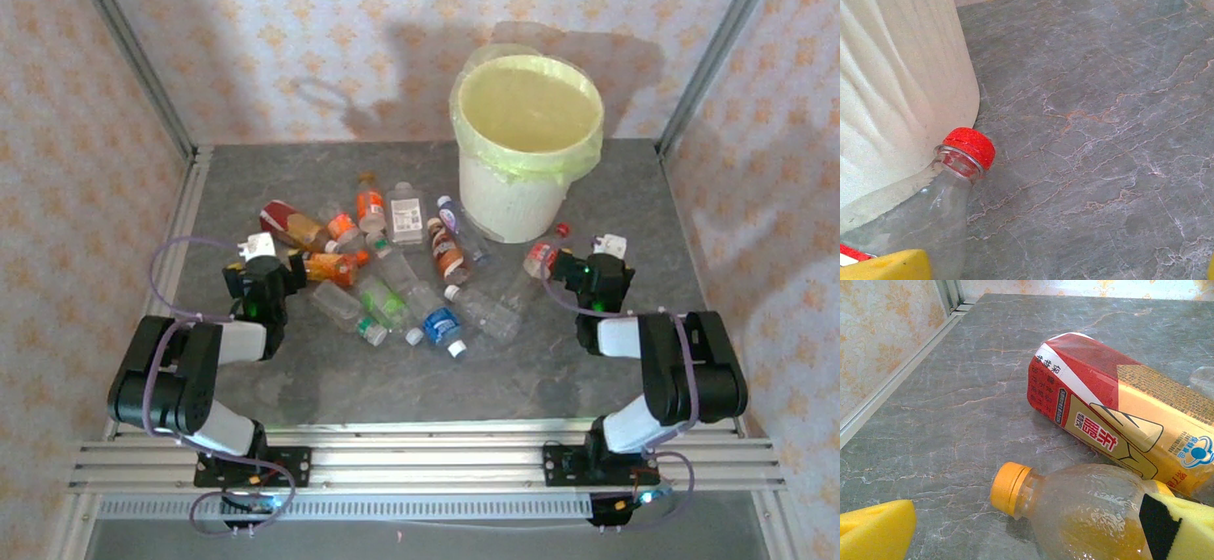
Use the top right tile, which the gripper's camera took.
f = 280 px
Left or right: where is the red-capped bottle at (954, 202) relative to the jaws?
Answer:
left
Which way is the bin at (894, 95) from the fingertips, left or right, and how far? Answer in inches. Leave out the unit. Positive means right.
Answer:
-3.5
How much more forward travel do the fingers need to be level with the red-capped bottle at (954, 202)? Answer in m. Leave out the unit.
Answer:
0.055
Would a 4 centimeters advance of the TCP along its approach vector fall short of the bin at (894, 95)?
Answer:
Yes
